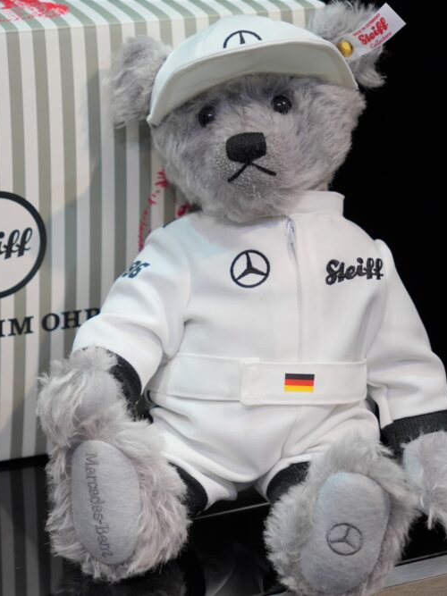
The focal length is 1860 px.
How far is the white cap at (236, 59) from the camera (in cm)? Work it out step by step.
Opposite edges: (146, 117), (355, 79)
True size ~ 9.9 cm
Size in pixels = sqrt((355 - 146)**2 + (117 - 79)**2) = 212 px
Distance = focal length * true size / size in pixels = 1860 * 9.9 / 212 = 86.9 cm
